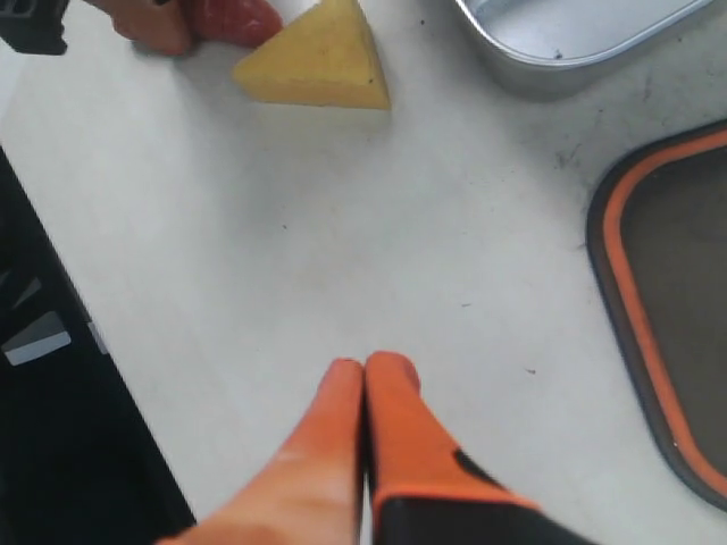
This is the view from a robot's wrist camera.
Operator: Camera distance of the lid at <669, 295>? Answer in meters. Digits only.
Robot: 0.236
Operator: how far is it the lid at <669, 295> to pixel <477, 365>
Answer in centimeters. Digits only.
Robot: 8.4
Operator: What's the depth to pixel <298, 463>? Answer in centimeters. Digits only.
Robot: 7.8
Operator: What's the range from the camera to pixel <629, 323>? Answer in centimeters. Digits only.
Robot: 23.1
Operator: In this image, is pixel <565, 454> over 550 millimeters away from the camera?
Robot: Nope.
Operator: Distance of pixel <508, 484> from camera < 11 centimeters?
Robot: Nope.
